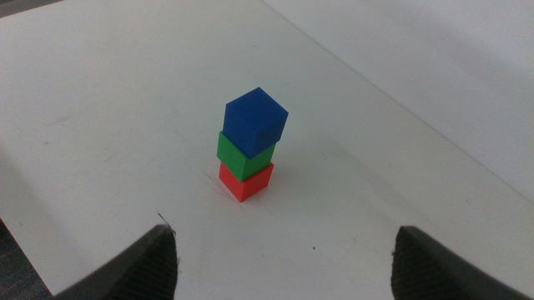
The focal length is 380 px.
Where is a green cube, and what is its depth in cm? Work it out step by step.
Position in the image: (244, 167)
Opposite edges: (217, 152), (268, 165)
Apparent span = sqrt((268 - 217)^2 + (165 - 152)^2) = 53 px
Actual span: about 6.7 cm
Depth = focal length * actual span / apparent span = 380 * 6.7 / 53 = 48.0 cm
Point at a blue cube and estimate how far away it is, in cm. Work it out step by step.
Position in the image: (254, 115)
Opposite edges: (232, 101), (276, 142)
Apparent span = sqrt((276 - 232)^2 + (142 - 101)^2) = 60 px
Actual span: about 7.0 cm
Depth = focal length * actual span / apparent span = 380 * 7.0 / 60 = 44.3 cm
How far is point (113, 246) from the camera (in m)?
0.442
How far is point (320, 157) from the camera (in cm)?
58.4
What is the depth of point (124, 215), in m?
0.468
